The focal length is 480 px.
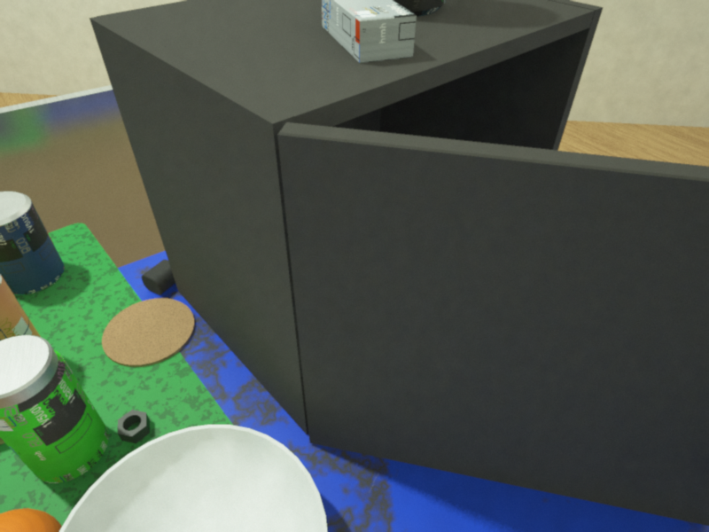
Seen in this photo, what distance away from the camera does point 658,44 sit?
92.02 inches

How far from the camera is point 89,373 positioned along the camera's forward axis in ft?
1.697

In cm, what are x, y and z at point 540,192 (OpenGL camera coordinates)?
(9.2, 3.6, -24.0)

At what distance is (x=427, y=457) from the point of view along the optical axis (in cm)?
42.9

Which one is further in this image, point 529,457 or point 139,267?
point 139,267

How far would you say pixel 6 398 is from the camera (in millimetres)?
347

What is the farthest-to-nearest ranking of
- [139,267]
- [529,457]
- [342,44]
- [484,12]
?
[139,267] → [484,12] → [529,457] → [342,44]

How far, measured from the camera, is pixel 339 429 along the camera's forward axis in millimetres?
429

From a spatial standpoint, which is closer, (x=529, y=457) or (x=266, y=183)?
(x=266, y=183)

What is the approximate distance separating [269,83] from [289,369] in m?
0.234

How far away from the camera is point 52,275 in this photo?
0.610 m

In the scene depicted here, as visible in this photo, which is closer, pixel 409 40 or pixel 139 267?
pixel 409 40

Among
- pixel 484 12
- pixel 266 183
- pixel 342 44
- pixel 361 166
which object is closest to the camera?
pixel 361 166

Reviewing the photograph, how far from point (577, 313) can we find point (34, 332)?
51.0cm

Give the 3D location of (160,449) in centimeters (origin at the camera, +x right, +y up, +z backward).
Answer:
(-16.2, -15.3, -40.4)

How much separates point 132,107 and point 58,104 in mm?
437

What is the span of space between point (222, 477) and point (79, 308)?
0.308 m

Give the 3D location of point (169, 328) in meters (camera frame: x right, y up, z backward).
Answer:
(-0.214, -0.072, -0.560)

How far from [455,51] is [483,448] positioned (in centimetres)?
31.0

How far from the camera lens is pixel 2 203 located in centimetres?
56.2

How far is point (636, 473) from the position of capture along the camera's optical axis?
0.377 m

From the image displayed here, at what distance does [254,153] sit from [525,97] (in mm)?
356

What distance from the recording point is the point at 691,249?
242mm
